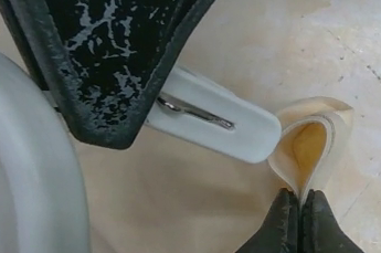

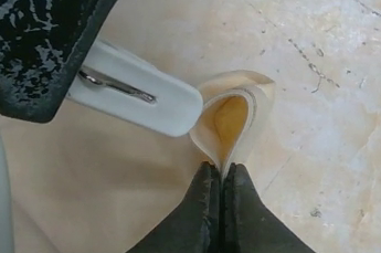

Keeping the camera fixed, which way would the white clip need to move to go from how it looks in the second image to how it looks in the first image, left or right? Right.
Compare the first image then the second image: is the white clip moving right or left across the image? Left.
